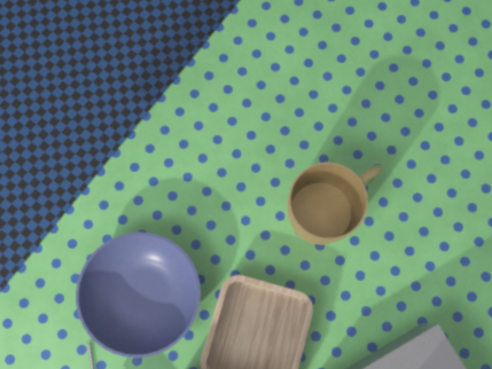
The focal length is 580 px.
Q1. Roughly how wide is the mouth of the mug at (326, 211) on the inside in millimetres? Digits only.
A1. 73

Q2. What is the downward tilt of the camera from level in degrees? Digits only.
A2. 77

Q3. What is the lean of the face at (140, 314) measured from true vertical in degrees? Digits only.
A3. 90

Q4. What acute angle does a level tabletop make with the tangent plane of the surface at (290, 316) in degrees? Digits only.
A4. 0

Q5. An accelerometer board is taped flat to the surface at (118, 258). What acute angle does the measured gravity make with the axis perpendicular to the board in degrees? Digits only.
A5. 43

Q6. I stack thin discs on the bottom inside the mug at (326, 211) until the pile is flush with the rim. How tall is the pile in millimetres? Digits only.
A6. 64

